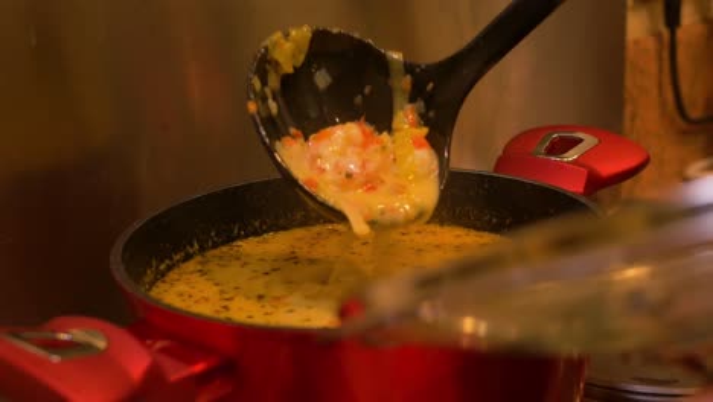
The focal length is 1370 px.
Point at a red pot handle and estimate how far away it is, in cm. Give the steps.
Position in the image: (572, 157)
Opposite edges: (500, 156), (648, 160)
Apparent size = sqrt((648 - 500)^2 + (160 - 156)^2) = 148 px
Actual size: about 8.2 cm
Distance from the camera = focal length * actual size / apparent size = 1370 * 8.2 / 148 = 75.9 cm
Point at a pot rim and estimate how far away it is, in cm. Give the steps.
Position in the image: (279, 329)
Opposite edges: (115, 279), (590, 201)
Apparent size = sqrt((590 - 115)^2 + (279 - 201)^2) = 481 px
Actual size: about 21.0 cm
Distance from the camera = focal length * actual size / apparent size = 1370 * 21.0 / 481 = 59.8 cm
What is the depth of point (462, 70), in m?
0.693
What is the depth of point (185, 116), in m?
0.736
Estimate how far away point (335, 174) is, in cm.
68.6
